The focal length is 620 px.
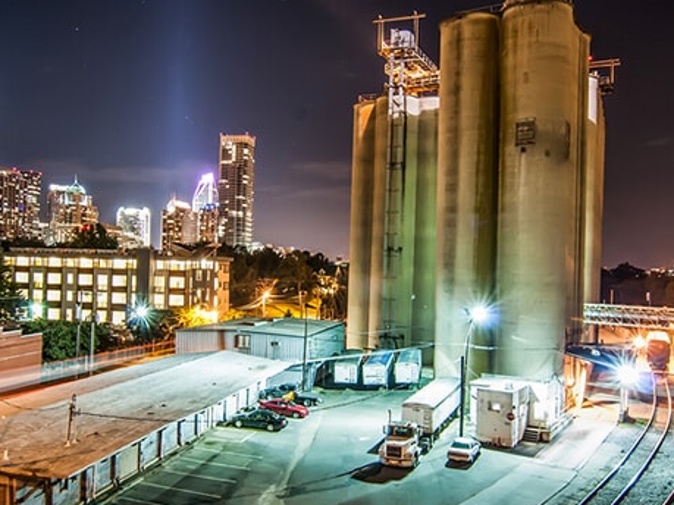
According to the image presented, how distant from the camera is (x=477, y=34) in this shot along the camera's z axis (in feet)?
147

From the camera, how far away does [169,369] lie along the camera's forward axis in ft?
119

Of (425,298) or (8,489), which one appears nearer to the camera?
(8,489)

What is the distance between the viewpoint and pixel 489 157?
44.6m

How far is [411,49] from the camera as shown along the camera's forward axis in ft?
179

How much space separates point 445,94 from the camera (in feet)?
151

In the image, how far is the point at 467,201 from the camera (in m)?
44.5

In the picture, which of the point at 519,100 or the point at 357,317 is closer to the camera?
the point at 519,100

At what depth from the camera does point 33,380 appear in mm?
42061

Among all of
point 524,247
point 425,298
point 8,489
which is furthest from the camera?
point 425,298

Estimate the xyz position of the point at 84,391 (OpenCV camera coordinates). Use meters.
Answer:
(-12.77, 7.01, 30.97)

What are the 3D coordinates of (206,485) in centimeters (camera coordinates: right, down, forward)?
(-502, 893, 2366)

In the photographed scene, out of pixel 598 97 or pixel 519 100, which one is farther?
pixel 598 97

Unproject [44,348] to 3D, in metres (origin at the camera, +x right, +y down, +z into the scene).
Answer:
(-23.98, 7.89, 50.18)

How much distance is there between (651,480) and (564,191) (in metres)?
20.5

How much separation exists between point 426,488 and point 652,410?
72.0ft

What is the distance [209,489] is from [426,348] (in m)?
33.1

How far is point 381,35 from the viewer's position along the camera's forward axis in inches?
2169

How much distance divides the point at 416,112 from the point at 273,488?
39803mm

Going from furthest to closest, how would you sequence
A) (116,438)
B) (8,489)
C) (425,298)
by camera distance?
(425,298) > (116,438) > (8,489)

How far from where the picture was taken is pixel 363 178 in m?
59.2

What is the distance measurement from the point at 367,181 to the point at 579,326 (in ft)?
74.1

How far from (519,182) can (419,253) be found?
581 inches
